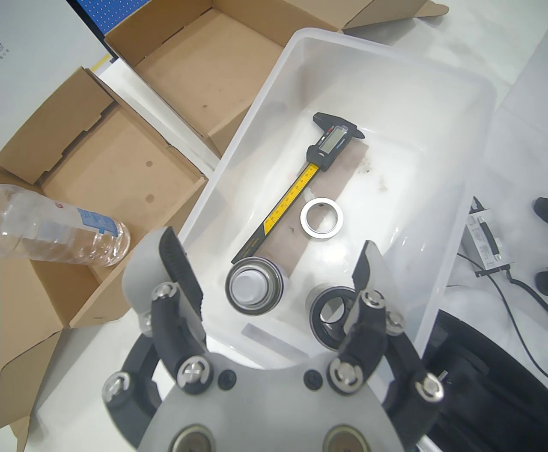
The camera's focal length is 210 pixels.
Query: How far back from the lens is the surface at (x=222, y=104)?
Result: roughly 0.310 meters
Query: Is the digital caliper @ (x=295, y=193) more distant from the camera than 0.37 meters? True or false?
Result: false
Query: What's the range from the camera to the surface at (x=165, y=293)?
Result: roughly 0.087 meters
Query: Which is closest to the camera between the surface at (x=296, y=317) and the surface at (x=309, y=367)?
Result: the surface at (x=309, y=367)
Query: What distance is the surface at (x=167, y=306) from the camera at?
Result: roughly 0.082 meters
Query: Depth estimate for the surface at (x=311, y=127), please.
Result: roughly 0.282 meters
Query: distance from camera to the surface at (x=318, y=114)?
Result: roughly 0.273 meters
